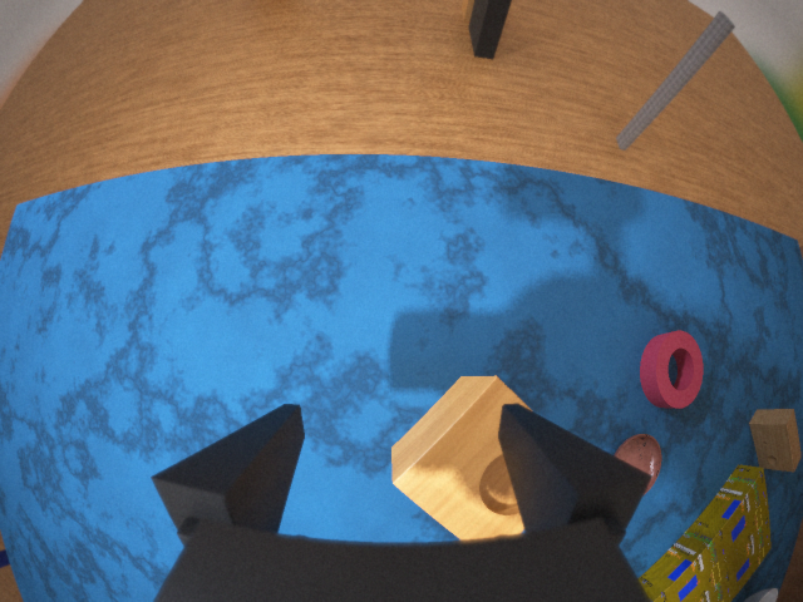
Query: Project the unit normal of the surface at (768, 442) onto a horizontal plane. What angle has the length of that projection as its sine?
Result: 89°
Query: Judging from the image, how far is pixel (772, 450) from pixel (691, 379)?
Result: 173 mm
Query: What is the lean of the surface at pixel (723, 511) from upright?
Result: 0°
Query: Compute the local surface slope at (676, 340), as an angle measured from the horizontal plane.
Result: 1°
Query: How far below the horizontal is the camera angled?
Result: 77°
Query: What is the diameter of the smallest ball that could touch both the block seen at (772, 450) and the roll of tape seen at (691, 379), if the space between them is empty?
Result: 127 mm
